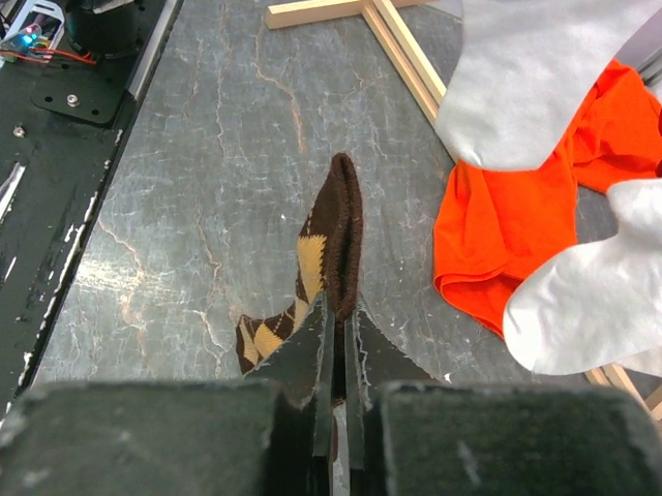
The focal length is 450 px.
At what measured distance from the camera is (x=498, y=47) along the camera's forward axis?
24.0 centimetres

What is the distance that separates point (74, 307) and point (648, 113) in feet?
2.395

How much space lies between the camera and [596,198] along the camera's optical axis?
0.583m

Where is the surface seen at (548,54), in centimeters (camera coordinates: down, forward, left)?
(-10.2, 23.1, -11.5)

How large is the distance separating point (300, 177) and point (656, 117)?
517 mm

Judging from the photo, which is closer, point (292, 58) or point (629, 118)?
point (292, 58)

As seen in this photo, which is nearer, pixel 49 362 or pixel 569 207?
pixel 49 362

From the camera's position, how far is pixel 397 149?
0.520 meters

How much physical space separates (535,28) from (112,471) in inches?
10.25

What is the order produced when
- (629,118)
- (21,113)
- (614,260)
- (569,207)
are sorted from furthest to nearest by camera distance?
(629,118) → (569,207) → (21,113) → (614,260)

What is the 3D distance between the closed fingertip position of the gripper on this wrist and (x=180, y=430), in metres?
0.118

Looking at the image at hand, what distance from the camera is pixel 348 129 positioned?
1.676 feet

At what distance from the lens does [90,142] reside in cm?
42.2

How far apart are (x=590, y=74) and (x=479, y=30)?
0.063 metres

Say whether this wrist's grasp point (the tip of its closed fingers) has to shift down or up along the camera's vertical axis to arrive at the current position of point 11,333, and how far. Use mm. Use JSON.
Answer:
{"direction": "down", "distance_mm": 49}

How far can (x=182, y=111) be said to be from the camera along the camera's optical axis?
46.2 centimetres

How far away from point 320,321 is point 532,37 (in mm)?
204

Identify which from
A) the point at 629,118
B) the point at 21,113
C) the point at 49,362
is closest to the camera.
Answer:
the point at 49,362

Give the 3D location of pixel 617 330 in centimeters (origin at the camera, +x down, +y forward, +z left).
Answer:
(4.9, 26.1, -17.2)

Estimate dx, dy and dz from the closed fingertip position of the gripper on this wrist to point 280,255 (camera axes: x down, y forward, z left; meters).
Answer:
(-0.010, 0.286, 0.052)

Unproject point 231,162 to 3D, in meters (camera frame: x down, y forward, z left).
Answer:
(-0.086, 0.456, 0.101)

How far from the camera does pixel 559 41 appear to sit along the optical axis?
22.3cm

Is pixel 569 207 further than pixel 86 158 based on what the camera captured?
Yes

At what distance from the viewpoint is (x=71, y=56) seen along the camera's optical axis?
1.405 feet

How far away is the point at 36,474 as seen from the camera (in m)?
0.030

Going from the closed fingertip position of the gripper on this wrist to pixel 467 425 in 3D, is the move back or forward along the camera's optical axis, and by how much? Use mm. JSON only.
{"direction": "back", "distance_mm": 118}

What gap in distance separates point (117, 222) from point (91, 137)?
0.088m
